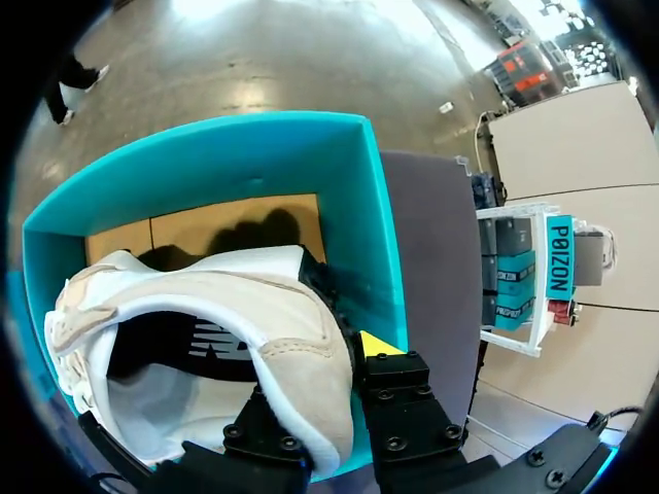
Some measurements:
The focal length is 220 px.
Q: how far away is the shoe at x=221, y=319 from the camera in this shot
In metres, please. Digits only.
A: 0.066
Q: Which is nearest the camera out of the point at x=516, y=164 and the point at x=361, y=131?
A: point at x=361, y=131
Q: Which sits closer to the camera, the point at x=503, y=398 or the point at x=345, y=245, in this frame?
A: point at x=345, y=245
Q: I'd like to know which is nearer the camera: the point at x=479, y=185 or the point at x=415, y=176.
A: point at x=415, y=176
